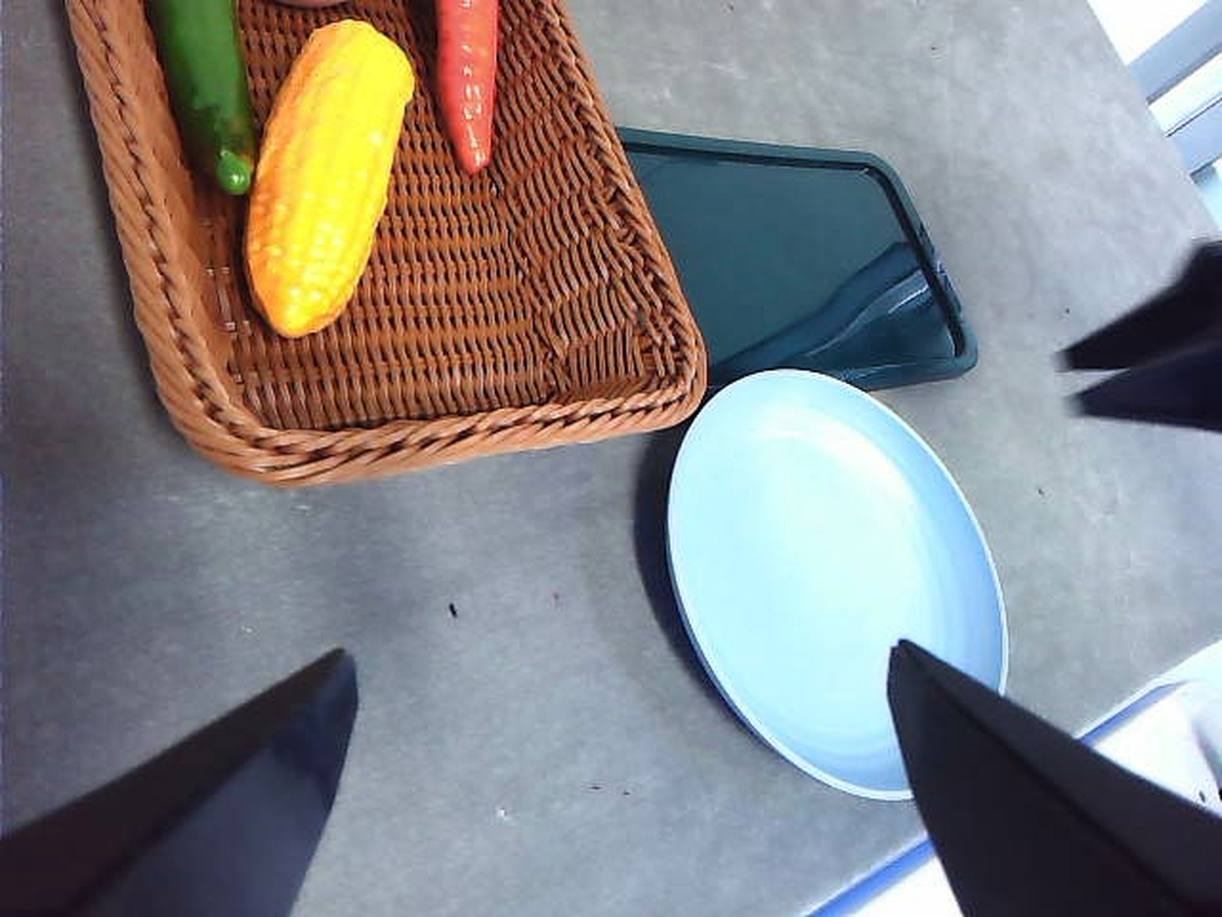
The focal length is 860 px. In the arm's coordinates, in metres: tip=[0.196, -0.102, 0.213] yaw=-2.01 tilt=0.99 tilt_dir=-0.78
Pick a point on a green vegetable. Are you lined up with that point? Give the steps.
Green vegetable: at (207, 86)
Where the gripper would land, going straight down: (340, 850)
Error right in the picture ≈ -0.100 m
Error up in the picture ≈ 0.244 m
Picture right, in the arm's axes = (cos(yaw), sin(yaw)) = (cos(-2.01), sin(-2.01)) = (-0.425, -0.905)
Picture up, in the arm's axes = (-sin(yaw), cos(yaw)) = (0.905, -0.425)
Move = error right * picture right + error up * picture up = -0.100 * (-0.425, -0.905) + 0.244 * (0.905, -0.425) = (0.263, -0.013) m
New position = tip + move = (0.196, -0.102) + (0.263, -0.013) = (0.459, -0.115) m
Length of the move = sqrt(0.263^2 + (-0.013)^2) = 0.263 m
Lined up (within 0.02 m)? 0.263 >= 0.02, so no
